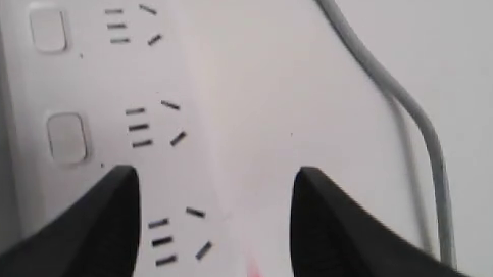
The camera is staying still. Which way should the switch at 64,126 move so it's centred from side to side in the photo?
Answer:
right
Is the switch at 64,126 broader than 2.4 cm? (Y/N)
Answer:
N
